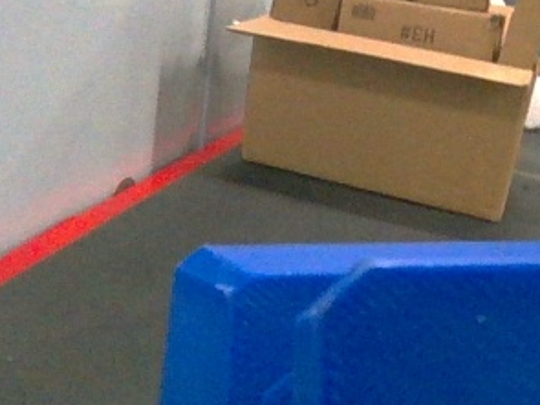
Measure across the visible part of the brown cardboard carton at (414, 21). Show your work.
Real size ≈ 26.3 cm
Edges: (340, 7), (500, 39)
Size in the image = √((500 − 340)² + (39 − 7)²) = 163 px
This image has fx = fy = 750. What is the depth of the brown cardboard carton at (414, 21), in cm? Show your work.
Distance from the camera = focal length × real size ÷ size in the image = 750 × 26.3 ÷ 163 = 121.0 cm
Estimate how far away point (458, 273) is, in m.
0.063
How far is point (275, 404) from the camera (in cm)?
7.3
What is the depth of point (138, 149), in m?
1.123
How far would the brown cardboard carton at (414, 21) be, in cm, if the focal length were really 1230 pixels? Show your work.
Distance from the camera = focal length × real size ÷ size in the image = 1230 × 26.3 ÷ 163 = 198.5 cm
